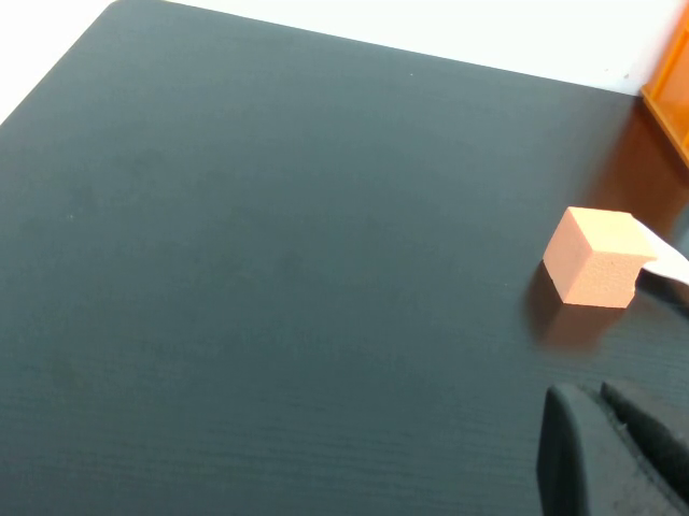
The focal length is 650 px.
Can you tell whether the orange cube at column 599, row 249 is broader than 30 mm? Write 1 for yes and 0 for no. 1
